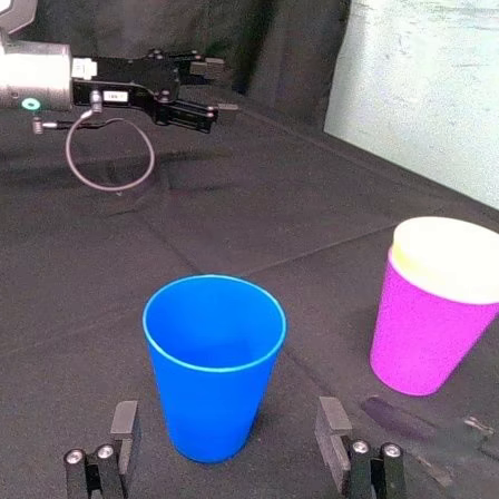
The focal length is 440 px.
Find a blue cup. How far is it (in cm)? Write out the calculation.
Location: (214, 328)
Edges: (203, 276), (243, 445)
Size in the image = √((243 - 203)² + (445 - 276)²) = 174 px
Physical size ≈ 8.9 cm
Depth = focal length × physical size / size in the image = 440 × 8.9 / 174 = 22.5 cm
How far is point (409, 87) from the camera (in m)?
0.81
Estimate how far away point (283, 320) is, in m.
0.19
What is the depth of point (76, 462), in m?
0.15
